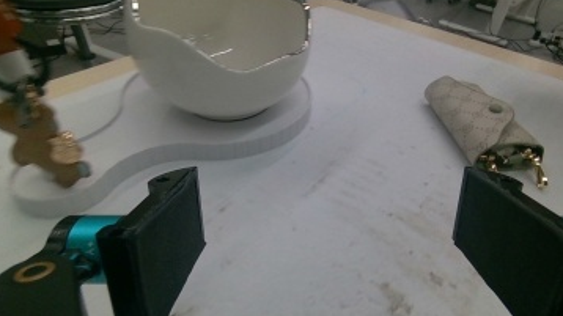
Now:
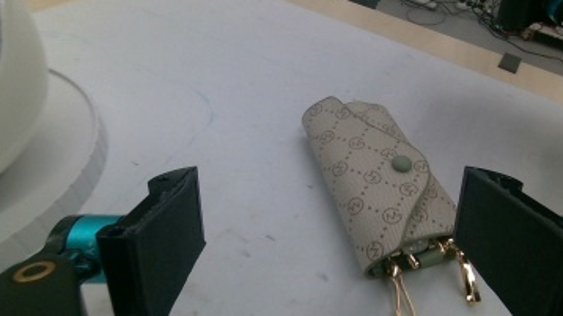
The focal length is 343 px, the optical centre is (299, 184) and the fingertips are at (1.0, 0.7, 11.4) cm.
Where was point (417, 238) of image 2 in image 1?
[507, 144]
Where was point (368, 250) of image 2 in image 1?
[477, 148]
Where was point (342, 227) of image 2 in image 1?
[456, 144]
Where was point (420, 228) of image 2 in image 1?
[509, 139]
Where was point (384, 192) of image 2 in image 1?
[485, 121]
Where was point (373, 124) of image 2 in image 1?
[476, 90]
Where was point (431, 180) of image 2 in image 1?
[515, 120]
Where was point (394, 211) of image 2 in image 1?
[493, 128]
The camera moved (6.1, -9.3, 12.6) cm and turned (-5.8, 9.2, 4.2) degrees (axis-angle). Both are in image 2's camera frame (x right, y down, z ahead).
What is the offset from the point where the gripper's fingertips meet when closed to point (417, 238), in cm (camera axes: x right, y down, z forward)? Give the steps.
Same point in image 1: (507, 144)
Lens distortion: small
With the camera's turn undone = (507, 144) rotated by (5.8, -9.2, -4.2) degrees = (436, 100)
Parallax in y = 100 - 238 = -138 px
Pixels from centre = 100 - 184 = -84 px
Depth = (focal length * move down - pixels from centre * move ahead) / parallax = (343 * (-9.3) - (-84) * 12.6) / (-138) = (-3189.9 - (-1058.4)) / (-138) = -2131.5 / (-138) = 15.4 cm
Right of the camera = (x - centre x) * depth / focal length = (417 - 299) * 15.4 / 343 = 5.3 cm
Down from the camera = (y - centre y) * depth / focal length = (238 - 184) * 15.4 / 343 = 2.4 cm
Offset = (right, down, depth) - fingertips = (5.3, 2.4, 15.4) - (1.0, 0.7, 11.4) = (4.3, 1.7, 4.0) cm
Between the fingers? no
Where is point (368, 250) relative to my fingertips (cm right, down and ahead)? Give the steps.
Same point in image 1: (477, 148)
Lens distortion: small
With the camera's turn undone = (477, 148) rotated by (5.8, -9.2, -4.2) degrees = (410, 105)
Parallax in y = 105 - 250 = -145 px
Pixels from centre = 105 - 184 = -79 px
Depth = (focal length * move down - pixels from centre * move ahead) / parallax = (343 * (-9.3) - (-79) * 12.6) / (-145) = (-3189.9 - (-995.4)) / (-145) = -2194.5 / (-145) = 15.1 cm
Right of the camera = (x - centre x) * depth / focal length = (368 - 299) * 15.1 / 343 = 3.0 cm
Down from the camera = (y - centre y) * depth / focal length = (250 - 184) * 15.1 / 343 = 2.9 cm
Offset = (right, down, depth) - fingertips = (3.0, 2.9, 15.1) - (1.0, 0.7, 11.4) = (2.0, 2.2, 3.7) cm
Between the fingers? no
